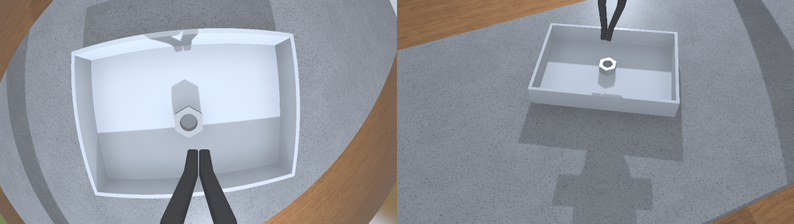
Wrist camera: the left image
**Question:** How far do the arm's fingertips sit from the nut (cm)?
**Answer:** 4.9

